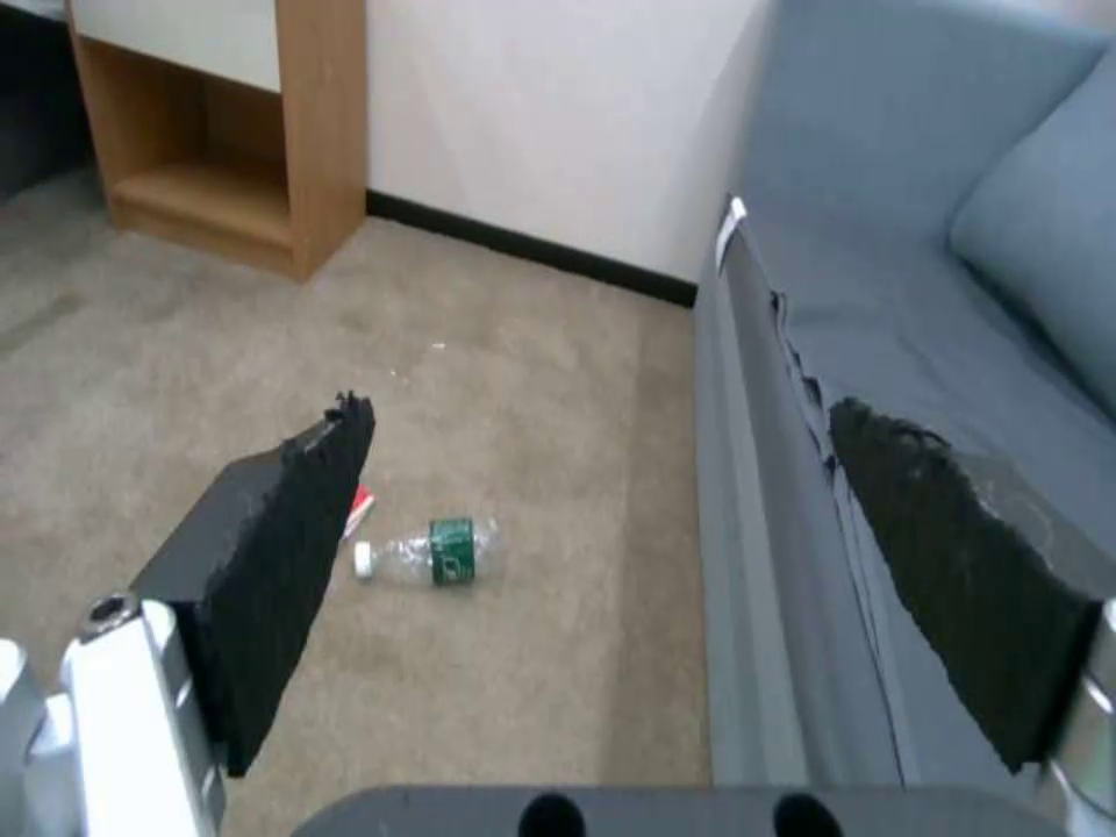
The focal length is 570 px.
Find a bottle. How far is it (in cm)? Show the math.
Position in the image: (459, 550)
Opposite edges: (355, 559), (501, 548)
Span in pixels = √((501 − 355)² + (559 − 548)²) = 146 px
Real span ≈ 19.6 cm
Distance from the camera = focal length × real span ÷ span in pixels = 570 × 19.6 ÷ 146 = 76.5 cm
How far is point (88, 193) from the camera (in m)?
1.208
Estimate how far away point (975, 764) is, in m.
0.320
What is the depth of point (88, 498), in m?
0.716
